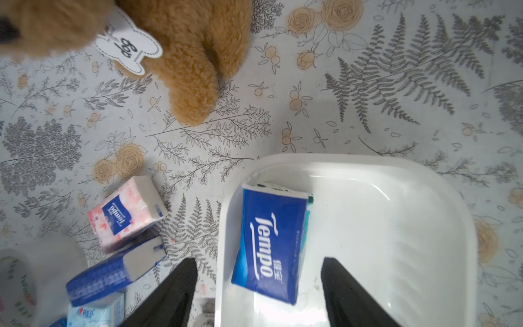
Query: wrist cam: the blue packet at pixel (276, 208) above or below the jaws' center line, how far
Result: 0.1 cm up
Query: Should the end effector go left or right so it's aligned with the blue packet at pixel (276, 208)?
Result: right
Query: How far away along the pointing direction is the blue packet at pixel (276, 208) from the gripper fingertips?
Result: approximately 4.3 cm
